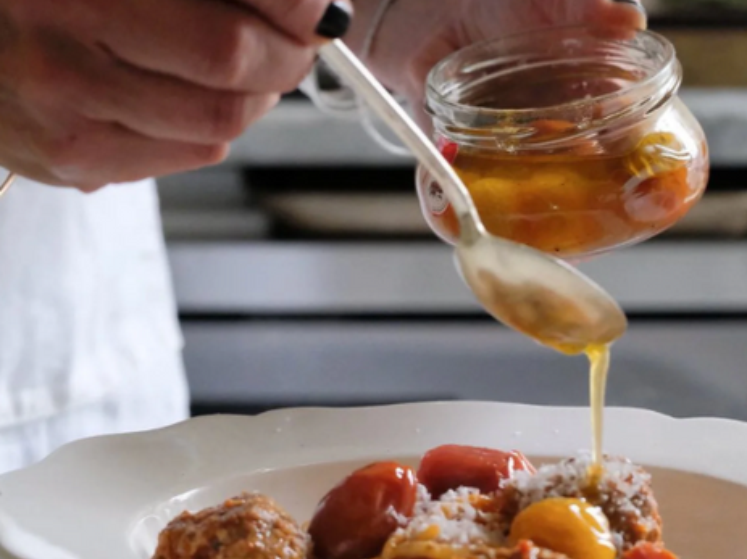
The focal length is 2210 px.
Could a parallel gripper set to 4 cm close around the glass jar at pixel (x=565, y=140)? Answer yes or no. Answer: no
